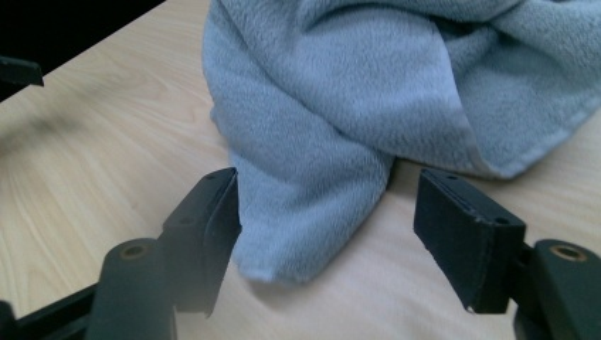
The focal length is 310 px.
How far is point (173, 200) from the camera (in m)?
0.24
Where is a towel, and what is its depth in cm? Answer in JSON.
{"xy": [450, 84], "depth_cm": 15.4}
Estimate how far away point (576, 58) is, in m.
0.15
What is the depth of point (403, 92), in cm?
16.5
